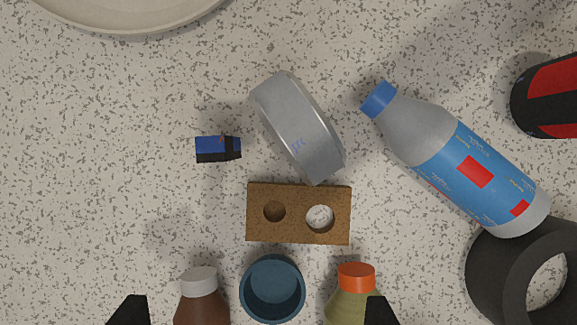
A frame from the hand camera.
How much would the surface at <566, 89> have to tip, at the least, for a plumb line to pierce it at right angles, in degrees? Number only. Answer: 90
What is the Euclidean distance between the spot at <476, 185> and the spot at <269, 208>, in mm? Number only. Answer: 165
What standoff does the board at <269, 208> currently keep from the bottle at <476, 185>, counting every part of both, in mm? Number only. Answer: 44
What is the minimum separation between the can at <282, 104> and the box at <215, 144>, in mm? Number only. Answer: 27
